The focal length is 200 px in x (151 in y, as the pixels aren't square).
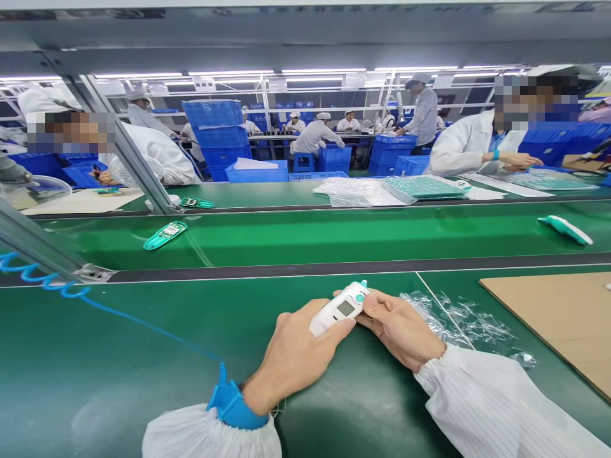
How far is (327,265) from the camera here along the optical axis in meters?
0.42

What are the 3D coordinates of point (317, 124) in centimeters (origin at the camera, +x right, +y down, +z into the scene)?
(15.9, -186.8, 266.1)

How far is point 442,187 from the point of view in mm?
746

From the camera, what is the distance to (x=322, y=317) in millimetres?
256

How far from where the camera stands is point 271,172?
1569mm

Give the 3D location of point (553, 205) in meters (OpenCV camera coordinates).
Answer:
(1.344, -0.171, 1.077)

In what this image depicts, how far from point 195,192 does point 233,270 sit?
2.491 feet

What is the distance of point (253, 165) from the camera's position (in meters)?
1.92

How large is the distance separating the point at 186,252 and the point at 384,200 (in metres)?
0.83

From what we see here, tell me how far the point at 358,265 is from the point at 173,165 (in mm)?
941

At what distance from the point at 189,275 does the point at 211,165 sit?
268.2 cm

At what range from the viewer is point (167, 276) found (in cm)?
40.7

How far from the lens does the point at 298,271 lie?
0.41 metres

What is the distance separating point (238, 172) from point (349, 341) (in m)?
1.71

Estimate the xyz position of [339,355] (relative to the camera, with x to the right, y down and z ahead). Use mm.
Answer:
(46, 229, 273)

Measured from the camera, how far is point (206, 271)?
1.364ft

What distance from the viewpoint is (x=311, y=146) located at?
291.7 centimetres
